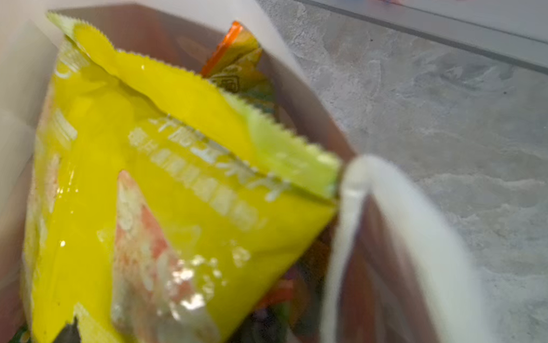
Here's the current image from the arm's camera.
How far would I have to move to get from the surface at 417,72 to the surface at 475,151 in a straight line? No need to be exact.
The distance from the surface at 417,72 to the surface at 475,151 is 0.08m.
What depth does the camera see the surface at 489,123 at? No need to be exact.
Along the camera's viewing axis, the surface at 489,123 is 0.37m out.
Depth to the surface at 475,151, please. No need to be exact.
From where the picture was taken, the surface at 475,151 is about 0.36m away.
Tell me how far into the scene the surface at 271,39 sits, measured from the camera. No need to be exact.
The distance from the camera to the surface at 271,39 is 0.11m.
What's the camera's distance to the surface at 238,335? No need to be exact.
In this image, the depth of the surface at 238,335 is roughly 0.09m.
What's the z-distance of the surface at 451,89 from the camera? No need to be exact.
The depth of the surface at 451,89 is 0.38m.
I'd like the distance from the camera to the surface at 150,342. No need to be exact.
The camera is separated from the surface at 150,342 by 0.09m.
Distance of the surface at 417,72 from the lens? No need to be exact.
The surface at 417,72 sits 0.38m from the camera.
